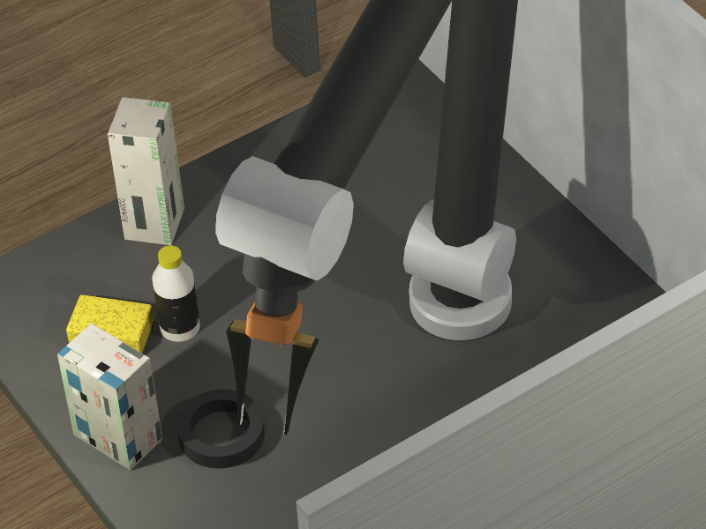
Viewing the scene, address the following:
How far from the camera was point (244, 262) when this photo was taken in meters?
2.62

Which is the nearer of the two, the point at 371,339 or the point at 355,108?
the point at 355,108

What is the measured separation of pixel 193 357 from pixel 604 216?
59.0 centimetres

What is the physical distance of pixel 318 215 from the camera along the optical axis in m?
2.54

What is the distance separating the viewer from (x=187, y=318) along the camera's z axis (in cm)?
317.7

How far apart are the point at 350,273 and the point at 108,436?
43.5 centimetres

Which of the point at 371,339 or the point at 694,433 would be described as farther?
the point at 371,339

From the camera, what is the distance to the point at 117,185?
10.676 feet

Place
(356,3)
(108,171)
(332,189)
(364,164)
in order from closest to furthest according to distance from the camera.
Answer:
(332,189)
(364,164)
(108,171)
(356,3)

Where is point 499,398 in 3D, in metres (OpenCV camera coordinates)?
(0.142, 0.131, 2.358)

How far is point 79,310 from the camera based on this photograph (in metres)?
3.20

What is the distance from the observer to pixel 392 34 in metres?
2.65

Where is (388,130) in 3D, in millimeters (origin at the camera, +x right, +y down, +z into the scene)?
(51, -191, 3458)

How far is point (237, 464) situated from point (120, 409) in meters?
0.18

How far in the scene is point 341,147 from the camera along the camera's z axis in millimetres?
2607

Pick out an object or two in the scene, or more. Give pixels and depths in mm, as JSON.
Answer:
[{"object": "bottle", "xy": [175, 296], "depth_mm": 3138}]

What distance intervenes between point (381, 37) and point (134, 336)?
69.3 cm

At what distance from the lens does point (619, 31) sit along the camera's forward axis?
118.99 inches
